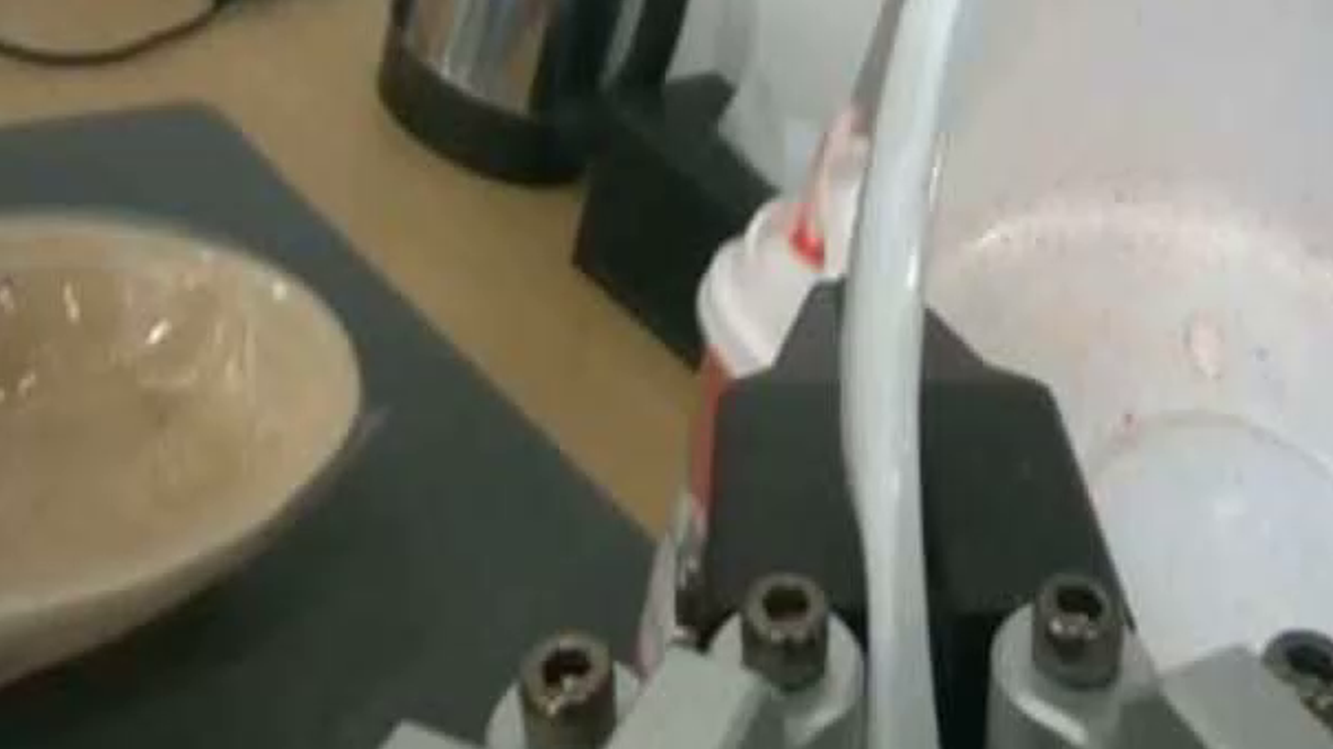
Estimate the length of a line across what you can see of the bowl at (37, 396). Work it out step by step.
Physical size: about 15.3 cm
Opposite edges: (37, 214), (37, 668)
Apparent size = 668 - 214 = 454 px
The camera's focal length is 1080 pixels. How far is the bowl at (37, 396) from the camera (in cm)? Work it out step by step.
Distance = focal length * physical size / apparent size = 1080 * 15.3 / 454 = 36.4 cm
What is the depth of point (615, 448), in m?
0.59
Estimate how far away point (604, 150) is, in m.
0.67
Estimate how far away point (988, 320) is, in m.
0.19
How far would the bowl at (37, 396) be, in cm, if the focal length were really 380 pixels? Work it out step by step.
Distance = focal length * physical size / apparent size = 380 * 15.3 / 454 = 12.8 cm
